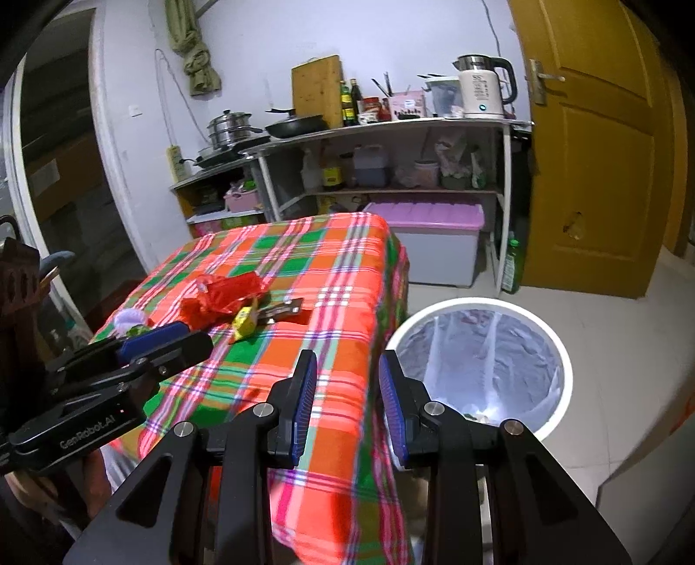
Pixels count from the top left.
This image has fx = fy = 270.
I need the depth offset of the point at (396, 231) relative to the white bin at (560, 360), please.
From the viewpoint, the point at (396, 231) is farther than the white bin at (560, 360) by approximately 81.9 cm.
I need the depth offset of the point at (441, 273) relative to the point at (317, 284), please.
From the viewpoint, the point at (441, 273) is farther than the point at (317, 284) by approximately 73.0 cm.
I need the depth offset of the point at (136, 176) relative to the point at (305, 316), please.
From the viewpoint, the point at (136, 176) is farther than the point at (305, 316) by approximately 72.5 cm.
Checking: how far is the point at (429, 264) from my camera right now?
The distance between the camera and the point at (429, 264) comes out to 111.1 cm.
